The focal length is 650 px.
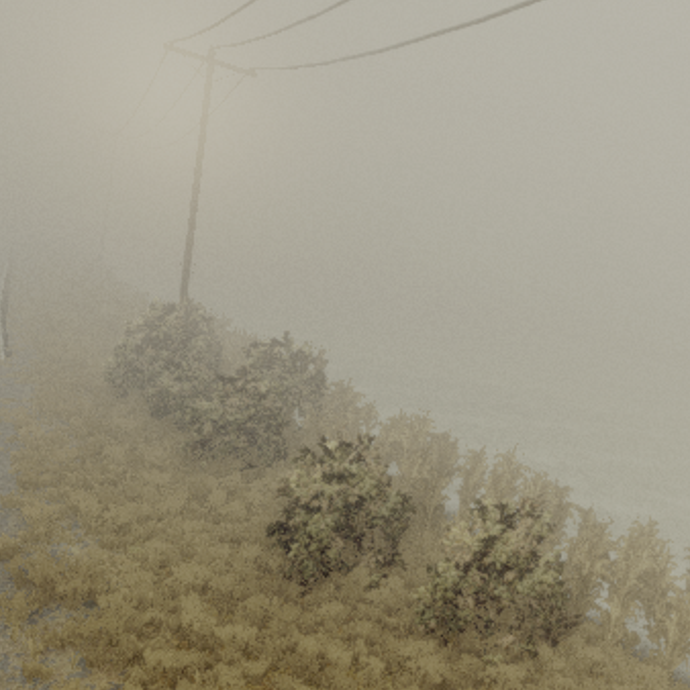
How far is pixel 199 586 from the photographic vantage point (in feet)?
41.3

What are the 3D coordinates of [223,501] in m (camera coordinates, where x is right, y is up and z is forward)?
(-2.78, -3.87, 16.15)

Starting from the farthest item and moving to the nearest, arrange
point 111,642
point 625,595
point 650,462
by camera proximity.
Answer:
point 650,462 > point 625,595 > point 111,642

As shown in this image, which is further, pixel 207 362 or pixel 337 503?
pixel 207 362

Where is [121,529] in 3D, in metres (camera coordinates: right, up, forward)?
(-4.66, -4.10, 14.81)

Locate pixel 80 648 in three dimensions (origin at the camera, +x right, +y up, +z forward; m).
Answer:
(-4.02, -4.80, 10.60)

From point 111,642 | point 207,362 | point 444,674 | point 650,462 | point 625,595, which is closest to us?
point 444,674

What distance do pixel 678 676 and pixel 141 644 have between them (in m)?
9.74

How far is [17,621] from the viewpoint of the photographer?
11.0m

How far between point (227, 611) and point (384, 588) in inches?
116

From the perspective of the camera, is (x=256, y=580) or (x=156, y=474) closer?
(x=256, y=580)

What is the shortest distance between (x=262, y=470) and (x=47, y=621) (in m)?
8.26

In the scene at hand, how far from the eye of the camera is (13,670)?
9966 millimetres

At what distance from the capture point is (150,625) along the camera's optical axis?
456 inches

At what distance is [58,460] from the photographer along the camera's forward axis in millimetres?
17655

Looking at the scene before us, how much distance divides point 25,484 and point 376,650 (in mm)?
9631

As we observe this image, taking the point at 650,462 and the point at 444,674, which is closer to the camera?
the point at 444,674

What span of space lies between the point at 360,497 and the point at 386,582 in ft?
7.06
